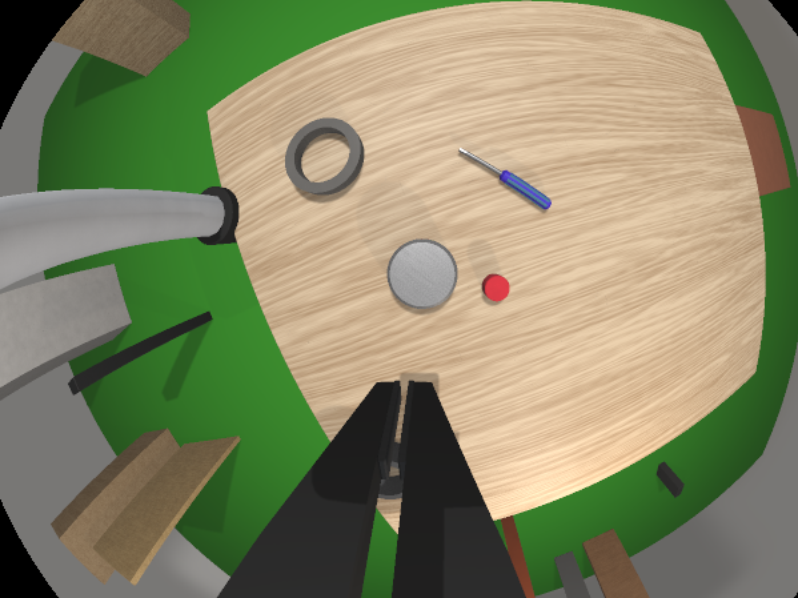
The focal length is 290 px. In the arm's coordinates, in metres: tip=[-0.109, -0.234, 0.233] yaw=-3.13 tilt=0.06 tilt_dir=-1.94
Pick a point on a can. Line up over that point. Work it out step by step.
Can: at (422, 273)
Spot straight below the gripper: (419, 281)
Gap right in the image: about 0.004 m
Gap up in the image: about 0.010 m
Image right, in the arm's axes = (cos(yaw), sin(yaw)) = (cos(-3.13), sin(-3.13)) = (-1.000, -0.012)
Image up, in the arm's axes = (-sin(yaw), cos(yaw)) = (0.012, -1.000)
Move = gap right * image right + gap up * image up = 0.004 * (-1.000, -0.012) + 0.010 * (0.012, -1.000) = (-0.004, -0.010) m
Goal = tip + move = (-0.109, -0.234) + (-0.004, -0.010) = (-0.113, -0.244) m
Length of the move = sqrt((-0.004)^2 + (-0.010)^2) = 0.011 m
Lined up before moving (within 0.02 m)? 0.011 < 0.02, so yes
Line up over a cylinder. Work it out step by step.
Cylinder: at (496, 287)
Spot straight below the gripper: (419, 281)
Gap right in the image: about 0.095 m
Gap up in the image: about -0.010 m
Image right, in the arm's axes = (cos(yaw), sin(yaw)) = (cos(-3.13), sin(-3.13)) = (-1.000, -0.012)
Image up, in the arm's axes = (-sin(yaw), cos(yaw)) = (0.012, -1.000)
Move = gap right * image right + gap up * image up = 0.095 * (-1.000, -0.012) + (-0.010) * (0.012, -1.000) = (-0.095, 0.009) m
Goal = tip + move = (-0.109, -0.234) + (-0.095, 0.009) = (-0.204, -0.225) m
Length of the move = sqrt((-0.095)^2 + 0.009^2) = 0.095 m
Lined up before moving (within 0.02 m)? 0.095 >= 0.02, so no
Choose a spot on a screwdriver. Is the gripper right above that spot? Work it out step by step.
Screwdriver: at (514, 183)
Spot straight below the gripper: (419, 281)
Gap right in the image: about 0.121 m
Gap up in the image: about 0.123 m
Image right, in the arm's axes = (cos(yaw), sin(yaw)) = (cos(-3.13), sin(-3.13)) = (-1.000, -0.012)
Image up, in the arm's axes = (-sin(yaw), cos(yaw)) = (0.012, -1.000)
Move = gap right * image right + gap up * image up = 0.121 * (-1.000, -0.012) + 0.123 * (0.012, -1.000) = (-0.120, -0.124) m
Goal = tip + move = (-0.109, -0.234) + (-0.120, -0.124) = (-0.229, -0.358) m
Length of the move = sqrt((-0.120)^2 + (-0.124)^2) = 0.173 m
Lined up (within 0.02 m)? 0.173 >= 0.02, so no
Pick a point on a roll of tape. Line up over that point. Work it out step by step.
Roll of tape: at (304, 143)
Spot straight below the gripper: (419, 281)
Gap right in the image: about -0.150 m
Gap up in the image: about 0.193 m
Image right, in the arm's axes = (cos(yaw), sin(yaw)) = (cos(-3.13), sin(-3.13)) = (-1.000, -0.012)
Image up, in the arm's axes = (-sin(yaw), cos(yaw)) = (0.012, -1.000)
Move = gap right * image right + gap up * image up = -0.150 * (-1.000, -0.012) + 0.193 * (0.012, -1.000) = (0.152, -0.191) m
Goal = tip + move = (-0.109, -0.234) + (0.152, -0.191) = (0.043, -0.425) m
Length of the move = sqrt(0.152^2 + (-0.191)^2) = 0.244 m
Lined up before moving (within 0.02 m)? 0.244 >= 0.02, so no
